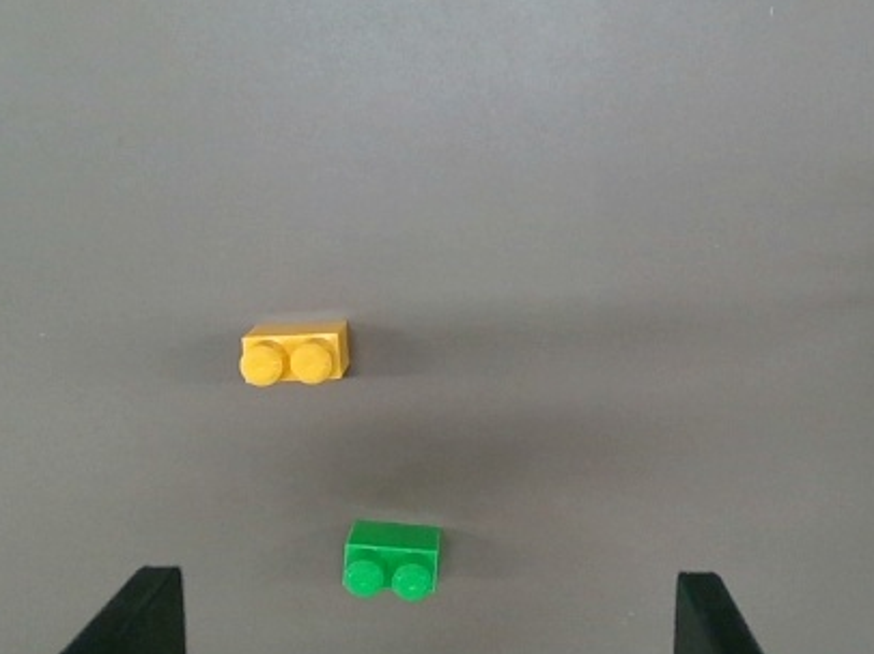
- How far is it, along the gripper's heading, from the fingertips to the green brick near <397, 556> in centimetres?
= 38.6
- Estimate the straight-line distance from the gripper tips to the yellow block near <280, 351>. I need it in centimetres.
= 38.9
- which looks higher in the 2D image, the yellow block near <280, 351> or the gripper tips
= the yellow block near <280, 351>
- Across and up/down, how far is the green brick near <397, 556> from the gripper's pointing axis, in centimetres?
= 5.1 to the left; 16.3 down
